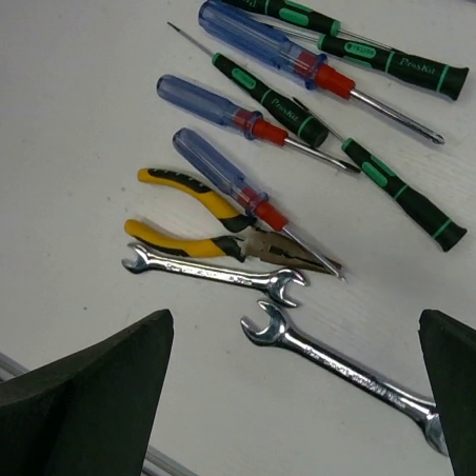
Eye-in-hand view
Input: What distance is the long silver wrench at (x=271, y=283) from the camera at?
Output: Roughly 29.9cm.
Input: Forward gap along the approach axis between gripper tips and the black-green screwdriver at (x=292, y=116)?
Output: Approx. 16.7cm.
Input: Gripper pointing at the long silver wrench at (x=271, y=283) with under 4.5cm of offset from its axis?
Output: No.
Input: For the black-green screwdriver at (x=292, y=116), what's the left/right correction for the gripper?
Output: 0.1cm left or so.
